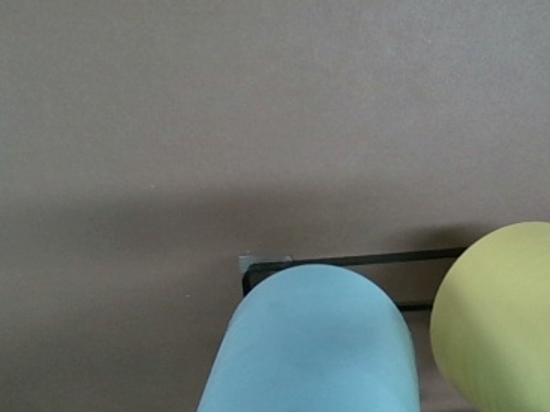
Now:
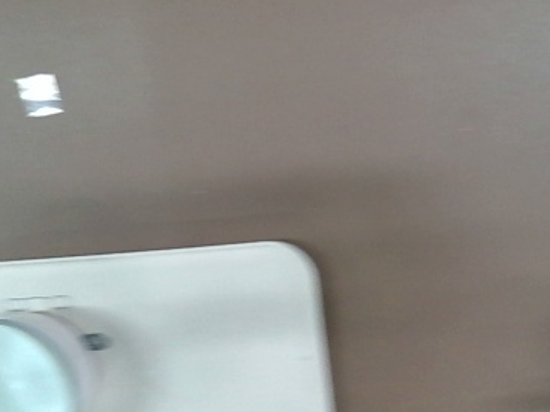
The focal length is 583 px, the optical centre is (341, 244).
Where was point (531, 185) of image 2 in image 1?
[104, 123]
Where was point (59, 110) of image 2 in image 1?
out of view
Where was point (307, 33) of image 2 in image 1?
out of view
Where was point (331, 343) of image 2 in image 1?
out of view
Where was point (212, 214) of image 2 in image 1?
out of view
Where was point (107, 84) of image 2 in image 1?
out of view
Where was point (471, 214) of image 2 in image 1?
[22, 170]
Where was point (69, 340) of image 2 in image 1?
out of view
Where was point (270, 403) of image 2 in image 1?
out of view
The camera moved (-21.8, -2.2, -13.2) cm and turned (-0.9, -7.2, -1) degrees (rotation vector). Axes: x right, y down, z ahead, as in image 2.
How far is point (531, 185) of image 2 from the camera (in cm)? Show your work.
Same point in image 1: (104, 123)
Lens distortion: small
Without the rotation = (104, 123) rotated by (0.9, 7.2, 1) degrees = (187, 115)
Shift in x = 187 - 531 = -344 px
Pixels from centre = 187 - 341 = -154 px
Depth = (focal length × move right - pixels from centre × move ahead) / shift = (583 × (-21.8) - (-154) × (-13.2)) / (-344) = (-12709.4 - 2032.8) / (-344) = -14742.2 / (-344) = 42.9 cm
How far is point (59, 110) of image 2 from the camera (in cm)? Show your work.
Same point in image 1: out of view, so can't triangulate
Estimated depth ≈ 45.3 cm
